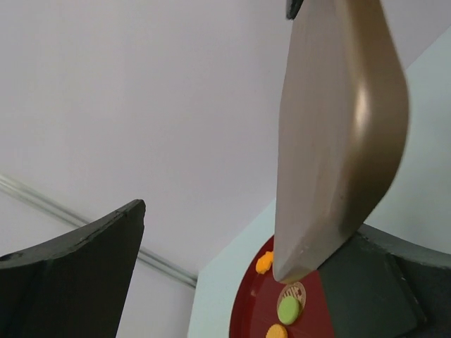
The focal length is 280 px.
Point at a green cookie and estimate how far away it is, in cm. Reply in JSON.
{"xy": [289, 310], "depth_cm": 44.2}
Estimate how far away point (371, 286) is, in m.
0.082
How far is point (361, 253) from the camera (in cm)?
8.8
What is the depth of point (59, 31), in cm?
54.9
